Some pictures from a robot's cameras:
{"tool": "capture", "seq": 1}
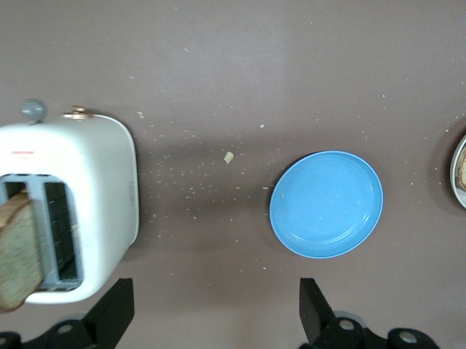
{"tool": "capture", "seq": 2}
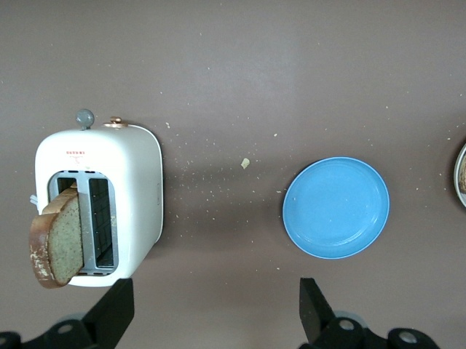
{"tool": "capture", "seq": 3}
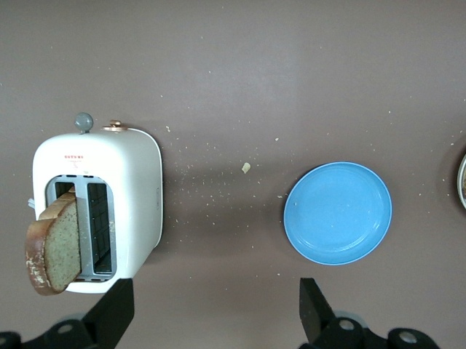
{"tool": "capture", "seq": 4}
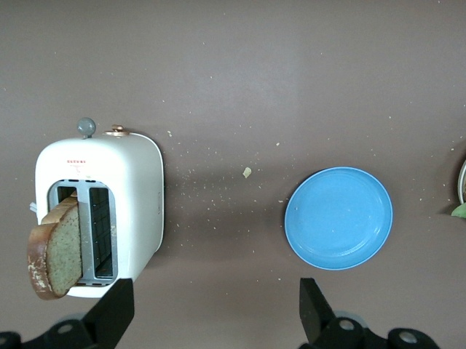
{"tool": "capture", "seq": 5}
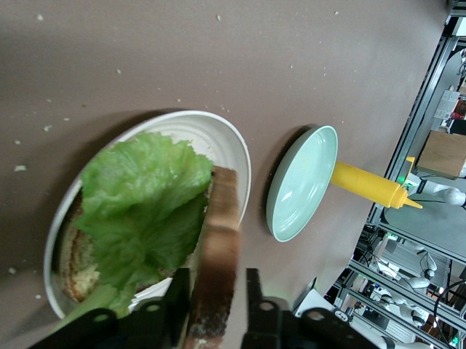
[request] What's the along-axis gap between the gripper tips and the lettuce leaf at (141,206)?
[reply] 2.8 centimetres
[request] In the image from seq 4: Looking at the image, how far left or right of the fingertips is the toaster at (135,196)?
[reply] Left by 12.5 centimetres
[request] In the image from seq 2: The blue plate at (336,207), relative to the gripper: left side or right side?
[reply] Right
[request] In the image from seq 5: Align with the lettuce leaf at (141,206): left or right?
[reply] Left
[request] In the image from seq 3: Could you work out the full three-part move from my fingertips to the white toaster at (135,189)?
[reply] Left by 12.6 centimetres, up by 2.7 centimetres and forward by 22.2 centimetres
